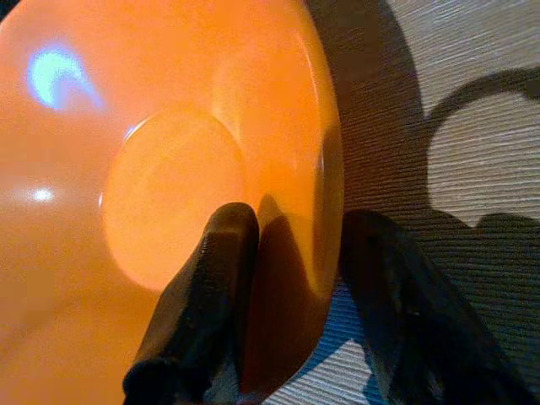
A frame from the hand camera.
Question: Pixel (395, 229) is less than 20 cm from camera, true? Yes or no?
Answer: yes

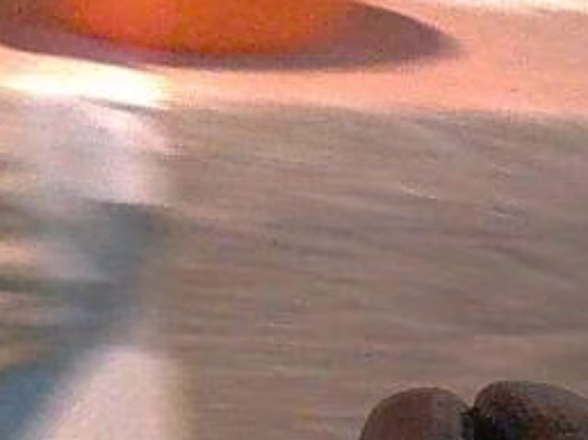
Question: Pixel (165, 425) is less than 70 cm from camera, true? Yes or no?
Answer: yes

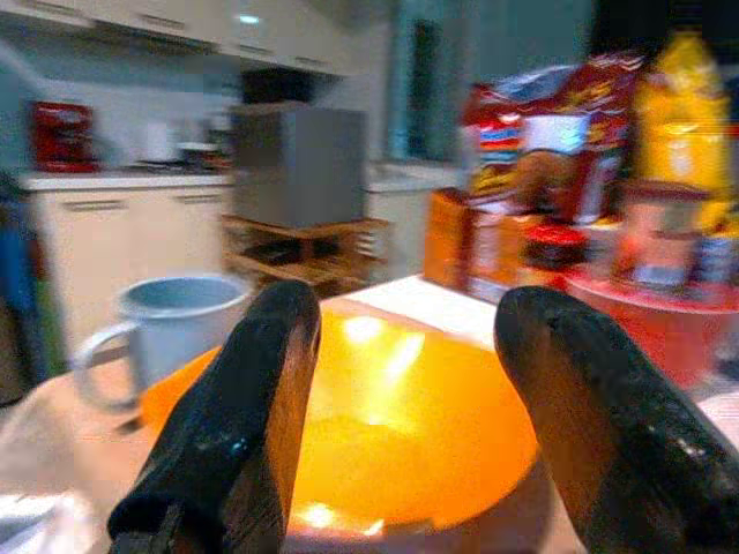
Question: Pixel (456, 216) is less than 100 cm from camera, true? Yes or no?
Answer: yes

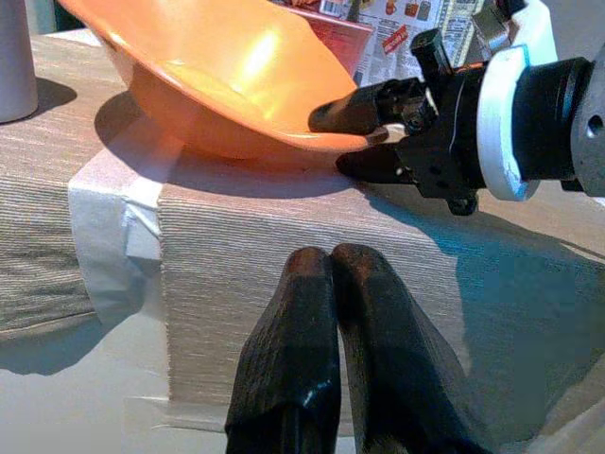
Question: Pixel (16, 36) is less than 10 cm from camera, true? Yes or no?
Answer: no

